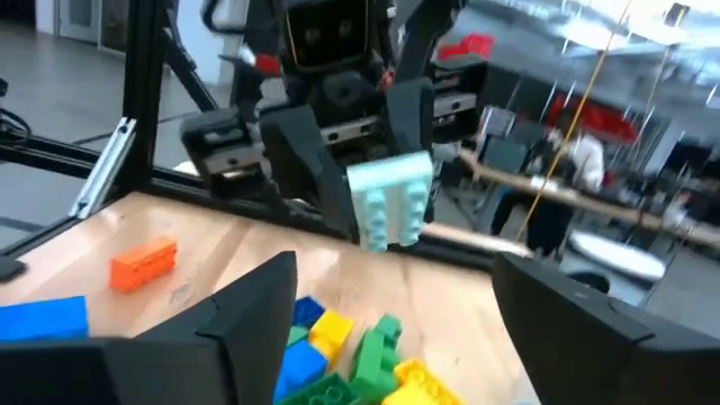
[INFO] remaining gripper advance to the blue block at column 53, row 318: 11.6 cm
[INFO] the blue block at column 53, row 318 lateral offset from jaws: left 23.1 cm
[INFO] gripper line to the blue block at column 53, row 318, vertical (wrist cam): down 11.1 cm
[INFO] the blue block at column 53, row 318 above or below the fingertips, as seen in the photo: below
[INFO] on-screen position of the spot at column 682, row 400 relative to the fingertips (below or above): below
